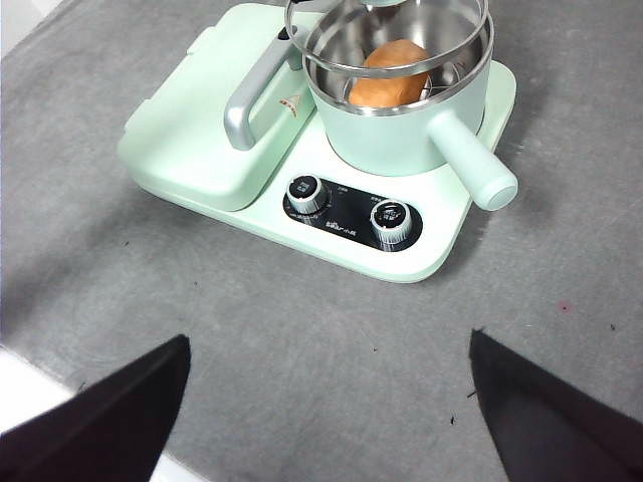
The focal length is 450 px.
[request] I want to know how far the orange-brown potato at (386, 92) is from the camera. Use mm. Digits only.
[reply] 357
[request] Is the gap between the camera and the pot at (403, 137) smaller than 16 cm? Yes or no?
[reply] no
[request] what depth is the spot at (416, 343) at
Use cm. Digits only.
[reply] 39.1
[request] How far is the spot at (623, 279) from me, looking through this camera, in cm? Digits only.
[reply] 38.1
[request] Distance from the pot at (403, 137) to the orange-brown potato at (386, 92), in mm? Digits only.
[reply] 37
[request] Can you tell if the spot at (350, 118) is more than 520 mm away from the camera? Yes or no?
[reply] no
